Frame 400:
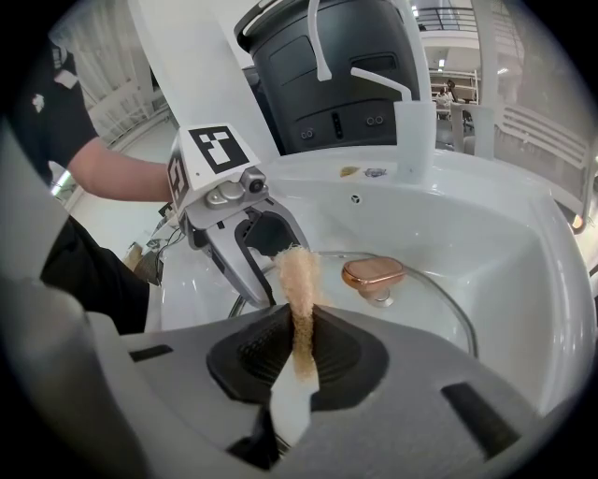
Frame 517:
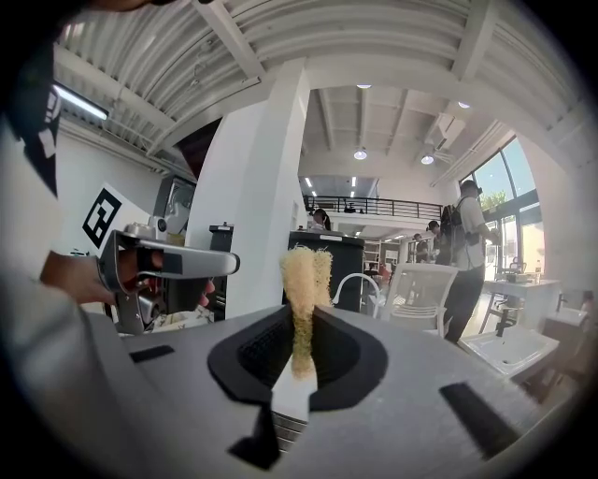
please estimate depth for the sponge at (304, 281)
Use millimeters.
95
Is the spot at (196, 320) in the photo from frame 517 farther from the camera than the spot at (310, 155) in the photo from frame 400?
Yes
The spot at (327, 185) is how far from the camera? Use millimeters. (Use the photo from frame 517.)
6499
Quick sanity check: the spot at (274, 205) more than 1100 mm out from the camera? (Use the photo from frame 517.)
No
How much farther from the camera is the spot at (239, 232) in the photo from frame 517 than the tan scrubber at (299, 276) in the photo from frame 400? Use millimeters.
552
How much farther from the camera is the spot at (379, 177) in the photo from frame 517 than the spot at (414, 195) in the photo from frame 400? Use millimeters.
5271
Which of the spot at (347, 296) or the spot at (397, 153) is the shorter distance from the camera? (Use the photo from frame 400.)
spot at (397, 153)
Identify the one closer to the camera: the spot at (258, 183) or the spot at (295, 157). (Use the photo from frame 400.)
spot at (258, 183)
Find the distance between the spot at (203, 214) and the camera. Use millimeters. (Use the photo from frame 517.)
1151
